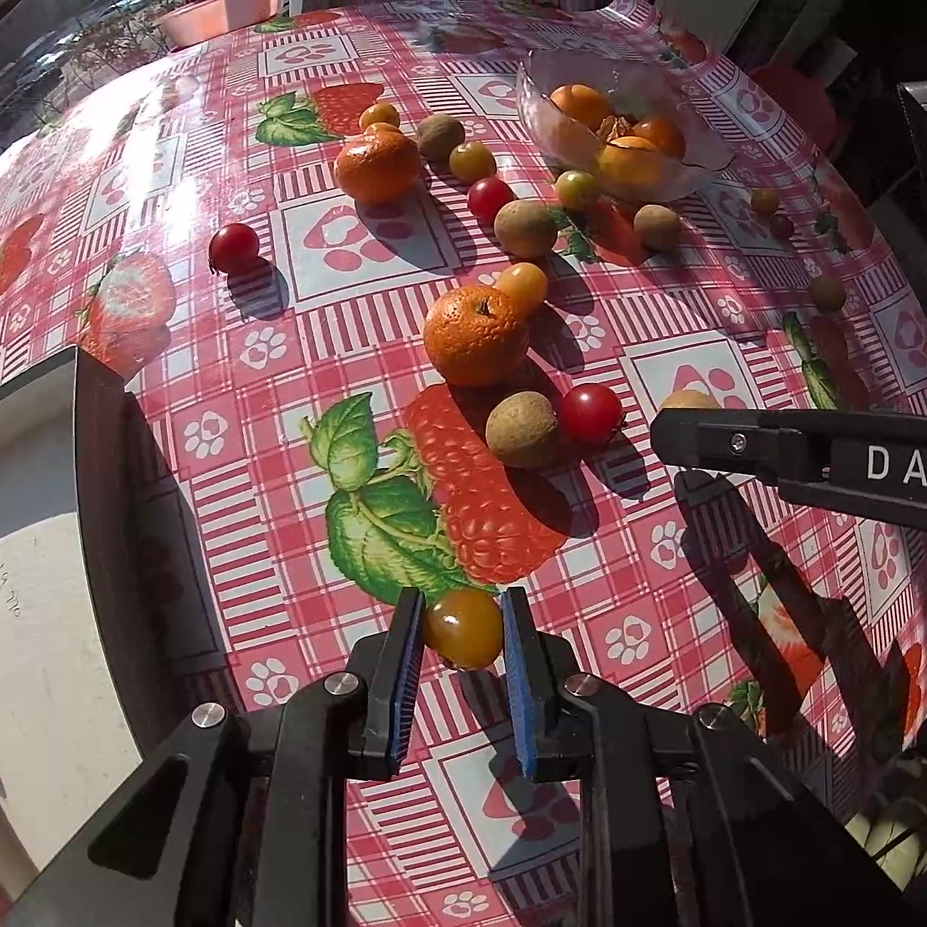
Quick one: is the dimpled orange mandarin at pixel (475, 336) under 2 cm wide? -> No.
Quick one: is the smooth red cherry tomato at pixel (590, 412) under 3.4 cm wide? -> Yes.
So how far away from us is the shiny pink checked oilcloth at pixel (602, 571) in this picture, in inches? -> 6.1
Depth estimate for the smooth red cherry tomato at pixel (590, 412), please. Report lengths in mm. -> 146
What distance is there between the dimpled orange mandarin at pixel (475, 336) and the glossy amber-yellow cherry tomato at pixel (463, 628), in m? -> 0.087
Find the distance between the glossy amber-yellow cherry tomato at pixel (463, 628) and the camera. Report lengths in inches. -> 4.3
